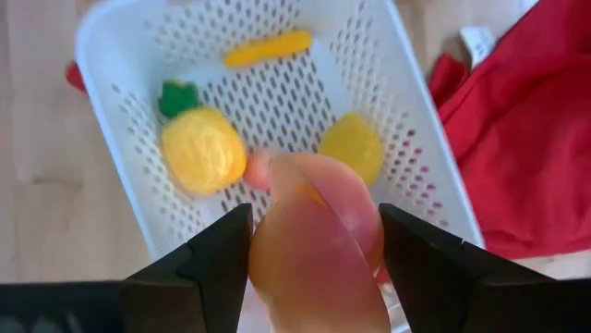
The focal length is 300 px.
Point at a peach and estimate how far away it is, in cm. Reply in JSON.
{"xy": [319, 235], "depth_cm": 8.3}
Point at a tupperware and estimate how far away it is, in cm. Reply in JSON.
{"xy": [420, 166], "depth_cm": 17.4}
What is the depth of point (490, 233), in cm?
23.0
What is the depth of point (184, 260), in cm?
6.6
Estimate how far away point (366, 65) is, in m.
0.185
